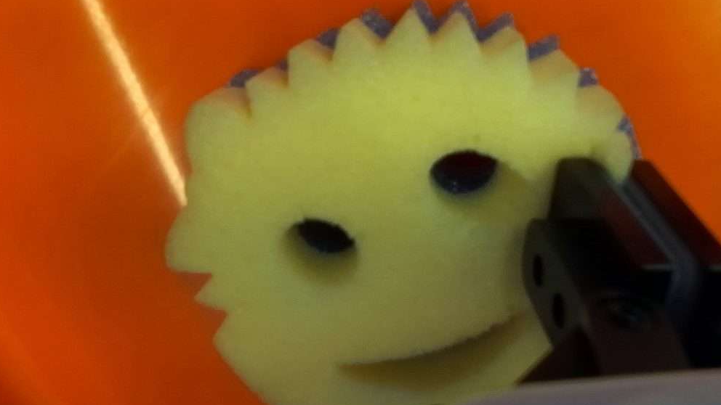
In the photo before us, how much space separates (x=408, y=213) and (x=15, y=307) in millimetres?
130

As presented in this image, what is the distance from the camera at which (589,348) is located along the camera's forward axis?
0.367ft

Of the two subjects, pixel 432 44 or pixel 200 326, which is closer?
pixel 432 44

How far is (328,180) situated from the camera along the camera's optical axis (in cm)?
16.0

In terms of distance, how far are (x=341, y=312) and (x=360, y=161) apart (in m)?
0.037

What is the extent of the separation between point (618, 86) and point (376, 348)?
3.41 inches

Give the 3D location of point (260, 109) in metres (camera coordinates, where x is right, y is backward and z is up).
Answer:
(-0.020, -0.155, 0.019)

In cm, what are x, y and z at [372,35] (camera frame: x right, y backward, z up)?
(0.2, -15.2, 3.2)

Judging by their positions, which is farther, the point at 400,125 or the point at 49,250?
the point at 49,250

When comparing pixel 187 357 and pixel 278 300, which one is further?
pixel 187 357

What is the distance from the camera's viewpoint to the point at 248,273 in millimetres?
173

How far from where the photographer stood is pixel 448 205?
6.36 inches

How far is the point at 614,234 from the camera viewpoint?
0.428 ft

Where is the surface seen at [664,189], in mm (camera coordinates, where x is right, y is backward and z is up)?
(53, -141, 2)

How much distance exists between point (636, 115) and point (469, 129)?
0.213 feet

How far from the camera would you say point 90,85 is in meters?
0.200

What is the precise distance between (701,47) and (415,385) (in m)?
0.104

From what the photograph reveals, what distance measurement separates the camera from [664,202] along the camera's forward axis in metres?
0.138

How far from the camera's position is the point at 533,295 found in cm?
15.3

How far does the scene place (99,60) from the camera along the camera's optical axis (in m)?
0.198

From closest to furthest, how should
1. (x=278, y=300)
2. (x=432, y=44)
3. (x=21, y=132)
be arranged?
(x=432, y=44)
(x=278, y=300)
(x=21, y=132)

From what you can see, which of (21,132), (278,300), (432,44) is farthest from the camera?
(21,132)

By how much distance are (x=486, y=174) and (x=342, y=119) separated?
0.111 ft
